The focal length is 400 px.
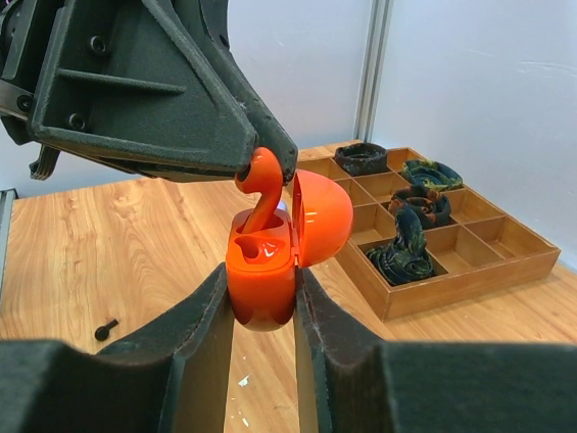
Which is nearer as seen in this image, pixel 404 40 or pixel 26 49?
pixel 26 49

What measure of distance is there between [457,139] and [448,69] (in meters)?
0.12

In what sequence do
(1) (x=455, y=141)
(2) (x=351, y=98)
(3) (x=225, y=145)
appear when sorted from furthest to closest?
(2) (x=351, y=98)
(1) (x=455, y=141)
(3) (x=225, y=145)

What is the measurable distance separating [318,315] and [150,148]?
0.245ft

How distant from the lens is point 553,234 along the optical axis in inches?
23.66

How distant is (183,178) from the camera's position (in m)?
0.17

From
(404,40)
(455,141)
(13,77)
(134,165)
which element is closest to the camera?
(13,77)

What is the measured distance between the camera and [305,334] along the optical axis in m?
0.08

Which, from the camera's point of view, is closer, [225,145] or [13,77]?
[225,145]

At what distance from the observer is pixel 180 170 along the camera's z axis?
15.1cm

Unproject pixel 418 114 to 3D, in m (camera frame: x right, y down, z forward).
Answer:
(0.259, -0.203, 0.798)

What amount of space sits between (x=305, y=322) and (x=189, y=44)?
9.5cm

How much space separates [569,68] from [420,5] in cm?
30.5

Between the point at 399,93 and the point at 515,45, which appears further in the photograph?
the point at 399,93

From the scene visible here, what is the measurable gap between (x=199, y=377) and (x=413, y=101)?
0.82 metres

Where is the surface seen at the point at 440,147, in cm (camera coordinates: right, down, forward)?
(29.1, -13.2, 76.4)

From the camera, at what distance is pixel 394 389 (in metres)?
0.03

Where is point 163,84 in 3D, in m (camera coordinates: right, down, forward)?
(-0.041, -0.043, 0.130)

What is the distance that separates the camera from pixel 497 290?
0.52 meters

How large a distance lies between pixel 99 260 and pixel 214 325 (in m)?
0.50

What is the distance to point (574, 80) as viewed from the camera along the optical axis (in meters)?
0.53

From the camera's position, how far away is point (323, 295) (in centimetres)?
11.1

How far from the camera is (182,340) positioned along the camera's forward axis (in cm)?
7.9
